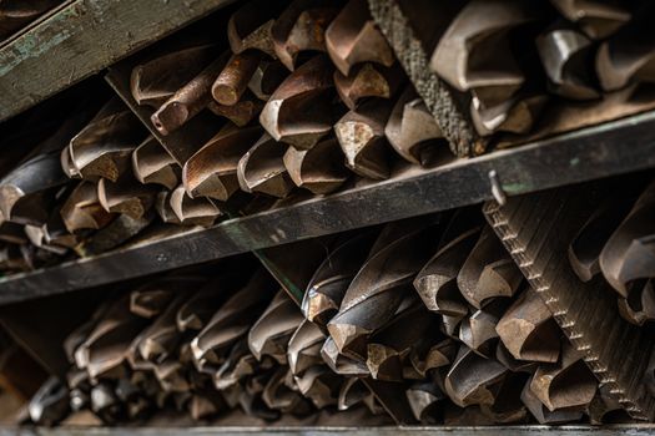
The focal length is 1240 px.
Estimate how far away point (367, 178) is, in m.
0.476
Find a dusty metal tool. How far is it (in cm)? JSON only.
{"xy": [382, 283], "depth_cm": 50.6}
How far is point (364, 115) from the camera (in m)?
0.465
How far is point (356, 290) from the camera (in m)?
0.509
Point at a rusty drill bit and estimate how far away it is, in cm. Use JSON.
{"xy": [302, 105], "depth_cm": 47.7}
